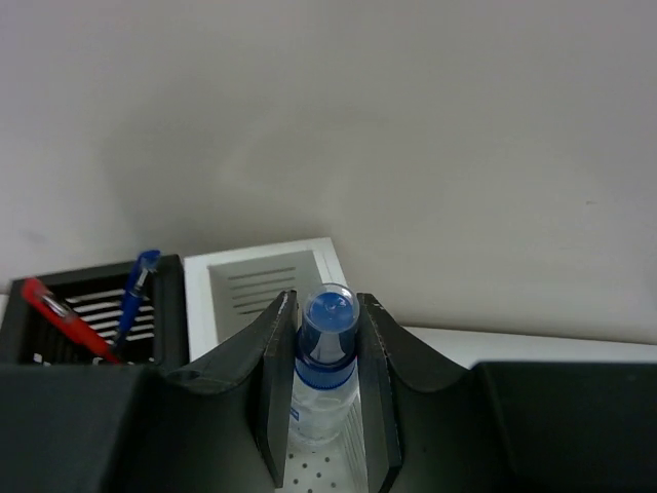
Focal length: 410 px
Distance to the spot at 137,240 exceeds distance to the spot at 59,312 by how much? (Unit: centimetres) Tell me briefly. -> The spot at 137,240 is farther by 7.8 centimetres.
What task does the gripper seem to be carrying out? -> Picking up or placing a bottle
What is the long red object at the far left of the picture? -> A red pen or marker
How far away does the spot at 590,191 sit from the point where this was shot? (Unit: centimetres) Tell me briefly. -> Maybe 27.8 centimetres.
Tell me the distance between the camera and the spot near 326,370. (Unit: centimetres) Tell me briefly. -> Its depth is about 13.4 centimetres.
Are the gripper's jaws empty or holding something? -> The jaws have an object between them.
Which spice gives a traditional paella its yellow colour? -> Saffron
